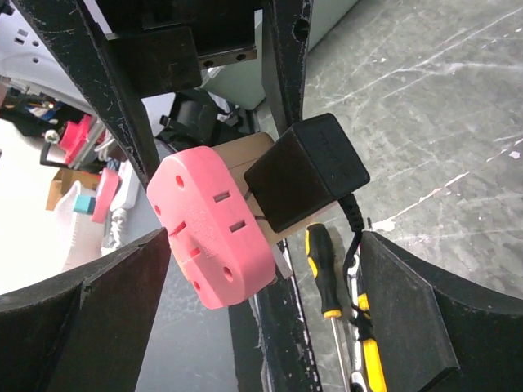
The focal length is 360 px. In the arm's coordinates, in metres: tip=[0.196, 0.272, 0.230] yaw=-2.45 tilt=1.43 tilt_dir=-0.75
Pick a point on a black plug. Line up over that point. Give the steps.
Black plug: at (309, 171)
Where the gripper would land: (264, 238)
Gap right in the image ≈ 0.028 m
Gap up in the image ≈ 0.018 m
Image right, in the arm's axes = (cos(yaw), sin(yaw)) = (cos(-2.45), sin(-2.45)) = (-0.770, -0.638)
Image up, in the arm's axes = (-sin(yaw), cos(yaw)) = (0.638, -0.770)
Move = gap right × image right + gap up × image up = 0.028 × (-0.770, -0.638) + 0.018 × (0.638, -0.770) = (-0.010, -0.032) m
Target = tip + move = (0.196, 0.272) + (-0.010, -0.032) = (0.186, 0.240) m
Distance to move = √((-0.010)² + (-0.032)²) = 0.034 m
Lined up already (within 0.02 m)? 0.034 ≥ 0.02, so no
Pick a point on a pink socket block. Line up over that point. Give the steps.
Pink socket block: at (220, 247)
Where the gripper would land: (264, 238)
Gap right in the image ≈ -0.003 m
Gap up in the image ≈ -0.009 m
Image right, in the arm's axes = (cos(yaw), sin(yaw)) = (cos(-2.45), sin(-2.45)) = (-0.770, -0.638)
Image up, in the arm's axes = (-sin(yaw), cos(yaw)) = (0.638, -0.770)
Move = gap right × image right + gap up × image up = -0.003 × (-0.770, -0.638) + (-0.009) × (0.638, -0.770) = (-0.003, 0.009) m
Target = tip + move = (0.196, 0.272) + (-0.003, 0.009) = (0.193, 0.281) m
Distance to move = √((-0.003)² + 0.009²) = 0.009 m
Lined up already (within 0.02 m)? 0.009 < 0.02, so yes
